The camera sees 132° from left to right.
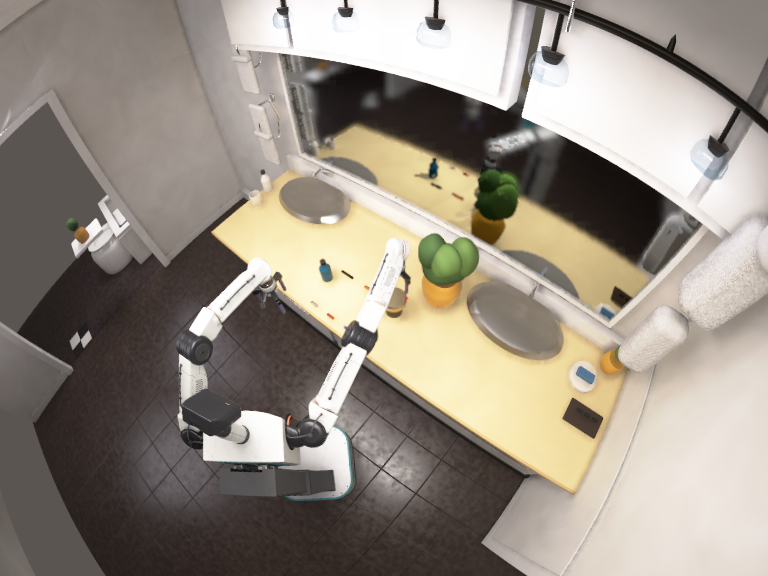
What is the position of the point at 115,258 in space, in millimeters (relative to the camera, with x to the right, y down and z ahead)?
(-3029, -333, 2910)

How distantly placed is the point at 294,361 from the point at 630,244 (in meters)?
2.338

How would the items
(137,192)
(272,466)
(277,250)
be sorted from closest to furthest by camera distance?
(272,466) → (277,250) → (137,192)

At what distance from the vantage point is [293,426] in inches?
41.36

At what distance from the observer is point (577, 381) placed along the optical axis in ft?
4.802

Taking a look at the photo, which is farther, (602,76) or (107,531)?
(107,531)

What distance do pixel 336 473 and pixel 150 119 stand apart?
3.112 meters

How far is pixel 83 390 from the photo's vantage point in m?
2.308

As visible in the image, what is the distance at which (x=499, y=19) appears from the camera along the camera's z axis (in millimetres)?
633

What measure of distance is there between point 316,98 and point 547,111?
1.310m

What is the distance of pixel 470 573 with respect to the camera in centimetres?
163.7

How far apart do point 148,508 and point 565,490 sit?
2957 mm

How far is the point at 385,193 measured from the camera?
6.113 ft

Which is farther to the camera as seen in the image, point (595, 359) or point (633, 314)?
point (595, 359)

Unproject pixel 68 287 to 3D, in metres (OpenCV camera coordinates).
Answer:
(-4.111, -0.007, 2.976)

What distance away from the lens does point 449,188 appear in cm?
153.0

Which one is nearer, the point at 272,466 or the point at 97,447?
the point at 272,466

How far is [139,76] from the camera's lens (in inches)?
70.47

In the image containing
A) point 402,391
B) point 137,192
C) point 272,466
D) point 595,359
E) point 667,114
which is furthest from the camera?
point 137,192

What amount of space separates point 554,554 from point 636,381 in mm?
928

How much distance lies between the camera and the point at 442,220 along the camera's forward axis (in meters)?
1.735

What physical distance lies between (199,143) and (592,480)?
12.692ft

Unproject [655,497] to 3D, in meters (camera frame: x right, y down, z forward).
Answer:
(0.875, 0.675, 0.669)
